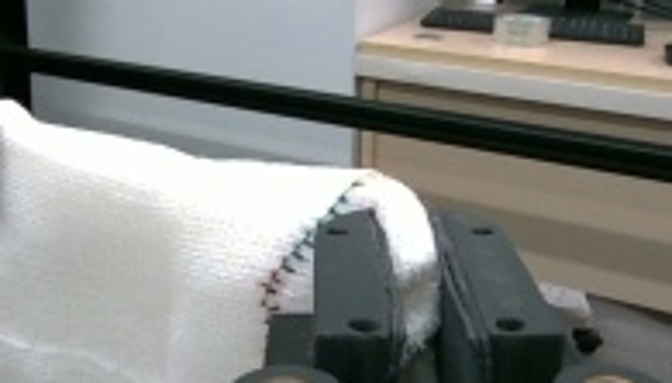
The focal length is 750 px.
The actual distance between the towel at (129, 312) and the point at (36, 8) is close to 1.8 meters.
With the towel at (129, 312) set to zero depth, the point at (453, 46) sits at 1.3 meters.
Along the camera's viewing axis, the point at (84, 50) is 1.7 meters out.
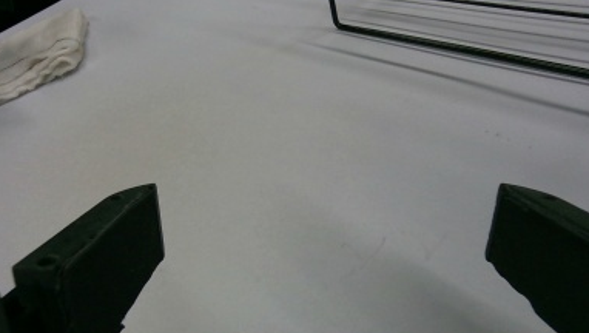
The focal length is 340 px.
The actual distance between the point at (366, 3) and the point at (76, 82) is close to 0.3 meters.
With the point at (255, 190) set to zero depth, the point at (366, 3) sits at 0.1 meters.
Along the camera's viewing axis, the point at (76, 82) is 0.3 meters out.
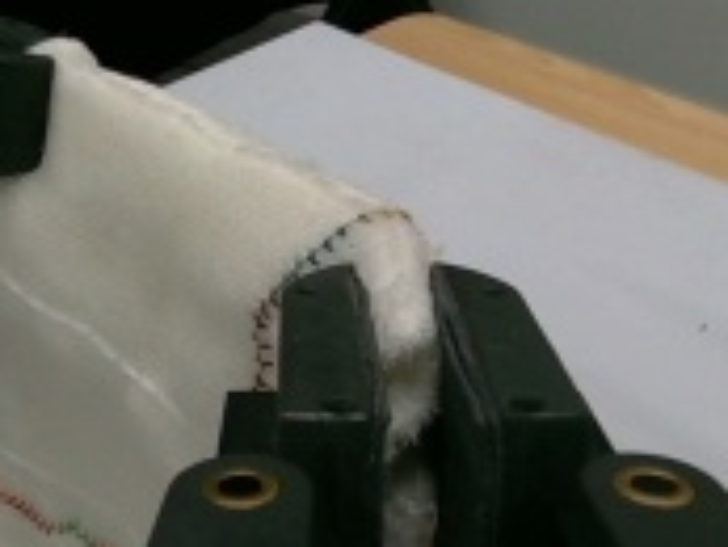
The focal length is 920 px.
The actual distance between the point at (557, 82) and the cloth at (119, 347) is close to 0.5 meters.
With the point at (77, 204) set to zero depth, the point at (683, 31) sits at 1.4 meters.
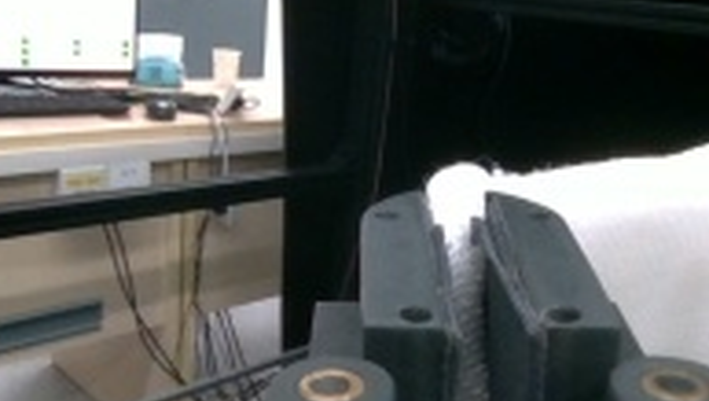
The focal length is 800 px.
The actual distance between the point at (284, 288) and the towel at (677, 255) is close to 1.4 meters.
With the point at (420, 277) set to zero depth, the point at (273, 321) sits at 1.9 meters.
